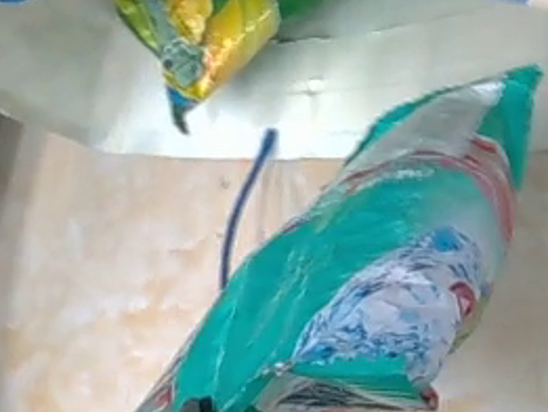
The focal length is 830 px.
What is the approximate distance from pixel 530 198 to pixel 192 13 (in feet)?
0.481

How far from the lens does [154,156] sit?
40.8 cm

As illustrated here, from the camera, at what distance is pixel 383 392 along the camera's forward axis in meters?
0.126

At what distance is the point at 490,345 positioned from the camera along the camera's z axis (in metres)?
0.271

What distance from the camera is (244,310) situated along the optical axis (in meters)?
0.145

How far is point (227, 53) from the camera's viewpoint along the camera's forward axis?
0.321m

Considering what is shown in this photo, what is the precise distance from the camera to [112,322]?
0.406 meters

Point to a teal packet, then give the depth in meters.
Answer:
(372, 278), 0.135 meters

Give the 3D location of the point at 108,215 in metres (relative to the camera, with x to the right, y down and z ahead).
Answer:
(-0.086, 0.005, 0.424)

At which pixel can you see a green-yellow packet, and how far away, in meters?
(196,24), 0.325 meters

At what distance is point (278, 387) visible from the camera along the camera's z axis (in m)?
0.126

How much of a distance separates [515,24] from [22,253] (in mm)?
309

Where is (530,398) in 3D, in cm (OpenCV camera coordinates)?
(8.2, 6.2, 25.9)

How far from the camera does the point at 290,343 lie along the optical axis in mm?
127

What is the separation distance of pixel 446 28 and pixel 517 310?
0.351ft
